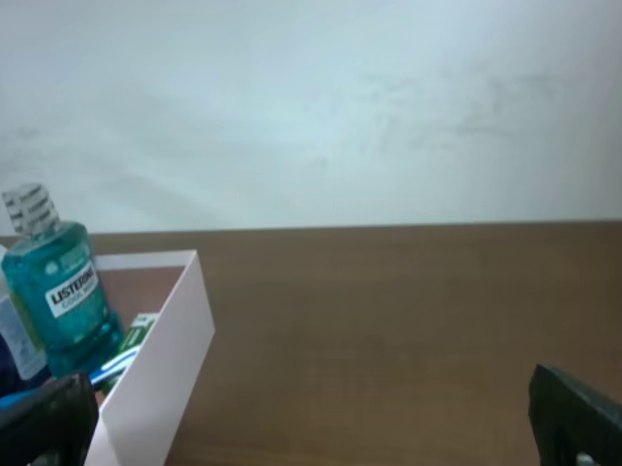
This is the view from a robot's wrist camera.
<question>Is the bottle at pixel 48,264 right of the gripper or left of it?</question>
<answer>left</answer>
